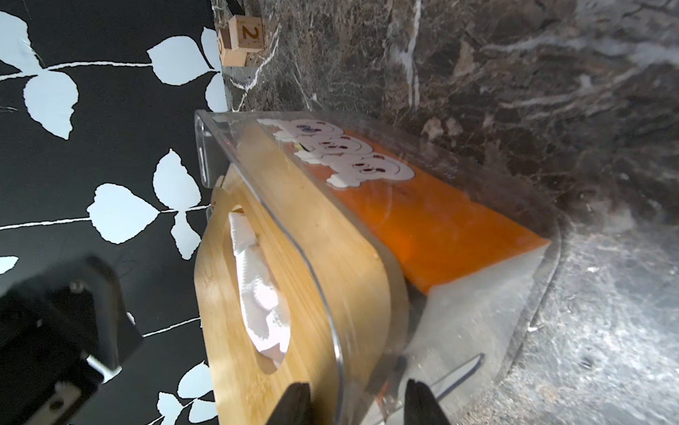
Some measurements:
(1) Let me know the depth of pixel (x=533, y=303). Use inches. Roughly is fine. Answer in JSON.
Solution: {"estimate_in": 5}
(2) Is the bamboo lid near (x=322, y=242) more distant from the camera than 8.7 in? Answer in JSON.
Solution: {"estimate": false}
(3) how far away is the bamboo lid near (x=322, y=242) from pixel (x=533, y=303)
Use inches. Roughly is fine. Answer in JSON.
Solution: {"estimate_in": 4}
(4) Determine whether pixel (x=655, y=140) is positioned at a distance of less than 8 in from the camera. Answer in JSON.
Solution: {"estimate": true}
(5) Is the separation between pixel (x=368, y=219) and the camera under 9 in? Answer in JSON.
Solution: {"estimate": true}
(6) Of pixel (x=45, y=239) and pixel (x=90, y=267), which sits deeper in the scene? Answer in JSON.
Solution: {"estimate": "pixel (x=45, y=239)"}
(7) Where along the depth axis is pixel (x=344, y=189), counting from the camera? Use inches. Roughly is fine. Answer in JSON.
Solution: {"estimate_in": 5}
